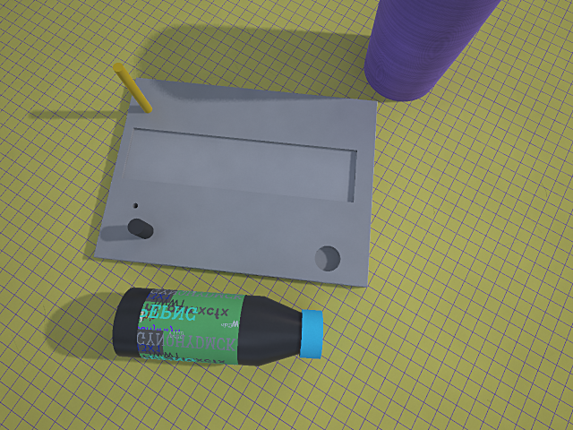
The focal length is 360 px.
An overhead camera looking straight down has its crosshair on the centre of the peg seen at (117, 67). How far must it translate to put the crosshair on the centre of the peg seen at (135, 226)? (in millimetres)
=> 100
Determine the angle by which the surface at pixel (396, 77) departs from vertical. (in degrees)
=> 3
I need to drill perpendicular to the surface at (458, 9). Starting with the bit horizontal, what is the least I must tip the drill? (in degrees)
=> 1
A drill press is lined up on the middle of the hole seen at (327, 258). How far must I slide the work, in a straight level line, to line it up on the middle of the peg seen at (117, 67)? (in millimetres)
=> 185
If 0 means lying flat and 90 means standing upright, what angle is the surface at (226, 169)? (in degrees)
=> 0
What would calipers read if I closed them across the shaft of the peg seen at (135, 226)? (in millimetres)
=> 11
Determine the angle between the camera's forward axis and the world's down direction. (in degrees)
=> 14
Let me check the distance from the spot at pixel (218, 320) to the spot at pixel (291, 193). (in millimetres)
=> 109
